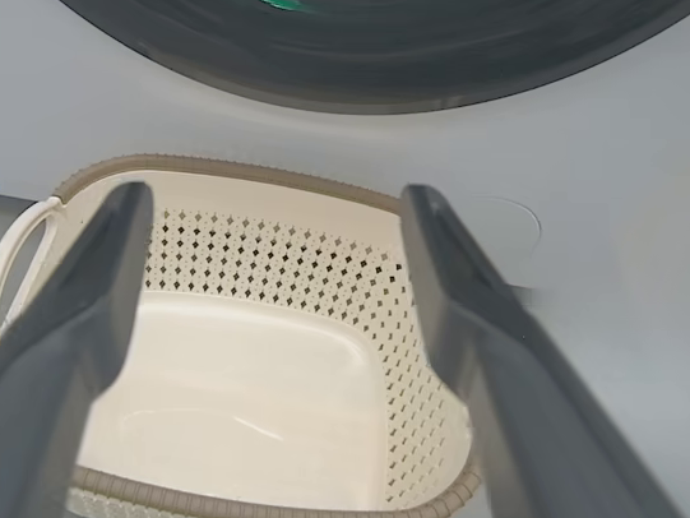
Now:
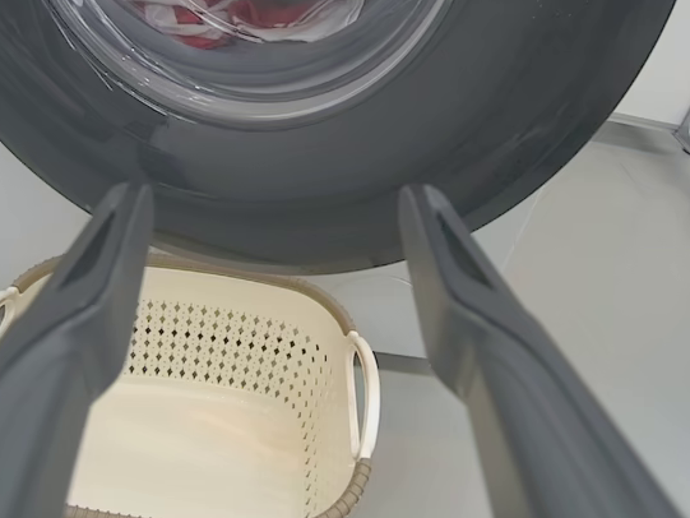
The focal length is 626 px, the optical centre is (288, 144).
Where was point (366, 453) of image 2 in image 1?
hidden
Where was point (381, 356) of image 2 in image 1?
hidden
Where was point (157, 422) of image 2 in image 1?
[220, 346]
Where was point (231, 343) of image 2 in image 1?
[306, 264]
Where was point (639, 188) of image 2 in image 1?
out of view
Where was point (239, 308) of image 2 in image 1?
[318, 225]
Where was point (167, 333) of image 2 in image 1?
[232, 249]
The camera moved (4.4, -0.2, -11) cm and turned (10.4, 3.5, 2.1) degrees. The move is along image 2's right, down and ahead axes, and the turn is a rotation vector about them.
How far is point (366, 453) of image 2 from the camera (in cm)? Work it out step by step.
In image 1: hidden, so can't triangulate
Estimated depth: about 42.8 cm
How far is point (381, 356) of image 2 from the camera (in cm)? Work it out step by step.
In image 1: hidden, so can't triangulate
Estimated depth: about 69.4 cm
